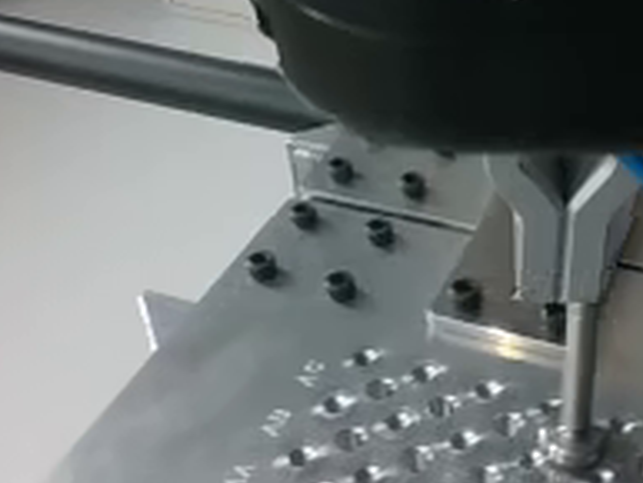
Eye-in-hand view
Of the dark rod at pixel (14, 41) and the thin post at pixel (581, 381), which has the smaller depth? thin post
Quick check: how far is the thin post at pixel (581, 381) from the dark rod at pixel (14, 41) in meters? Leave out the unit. 0.40
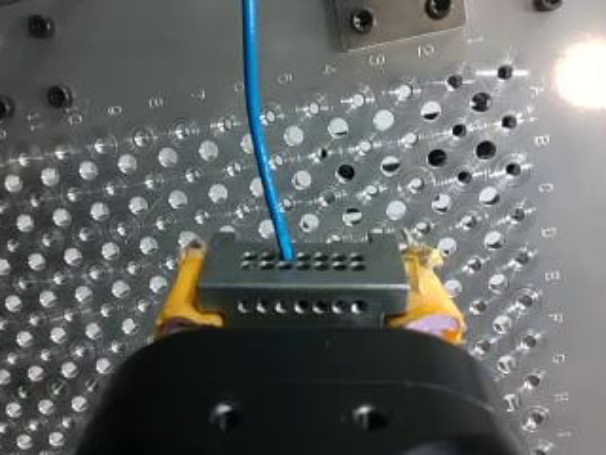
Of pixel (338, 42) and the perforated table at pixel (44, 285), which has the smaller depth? pixel (338, 42)
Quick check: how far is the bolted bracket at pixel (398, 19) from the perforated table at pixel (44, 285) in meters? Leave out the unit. 0.23
